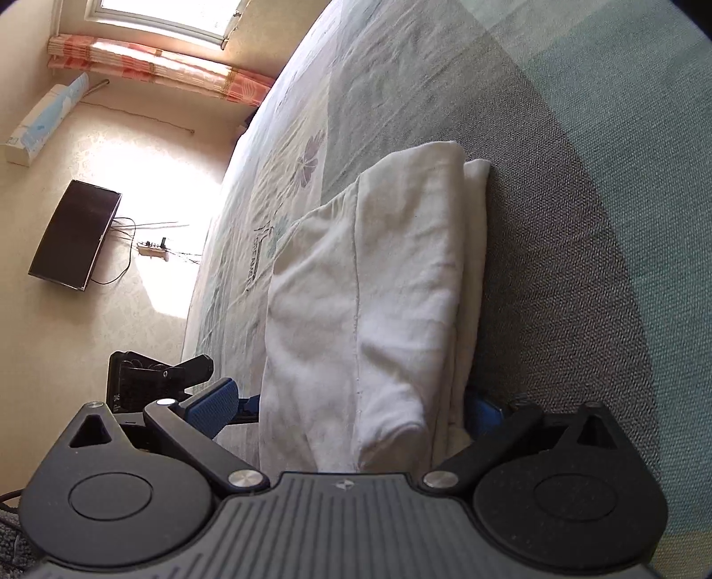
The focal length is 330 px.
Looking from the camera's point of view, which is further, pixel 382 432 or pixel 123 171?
pixel 123 171

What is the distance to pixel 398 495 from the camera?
2.05 inches

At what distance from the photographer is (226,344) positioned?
1.814ft

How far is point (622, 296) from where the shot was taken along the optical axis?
8.5 cm

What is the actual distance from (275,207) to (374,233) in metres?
0.371

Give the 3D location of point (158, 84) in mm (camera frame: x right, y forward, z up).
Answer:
(-1563, 1999, 1871)

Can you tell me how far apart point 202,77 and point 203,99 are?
31.6 cm

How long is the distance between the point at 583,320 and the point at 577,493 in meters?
0.076

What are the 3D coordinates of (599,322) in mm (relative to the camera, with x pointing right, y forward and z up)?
(90, 92, -5)

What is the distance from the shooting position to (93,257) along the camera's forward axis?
5.078ft

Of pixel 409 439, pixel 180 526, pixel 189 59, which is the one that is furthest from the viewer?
pixel 189 59

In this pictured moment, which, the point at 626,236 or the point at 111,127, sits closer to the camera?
the point at 626,236

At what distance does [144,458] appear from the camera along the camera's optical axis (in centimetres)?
5.8

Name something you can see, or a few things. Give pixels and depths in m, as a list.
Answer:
- dark screen [76,235]: 1.505 m

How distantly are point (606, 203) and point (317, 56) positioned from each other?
0.763 meters

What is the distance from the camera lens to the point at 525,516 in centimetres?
4.2

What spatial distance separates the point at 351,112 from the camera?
1.080 feet

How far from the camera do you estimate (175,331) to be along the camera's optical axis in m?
1.830
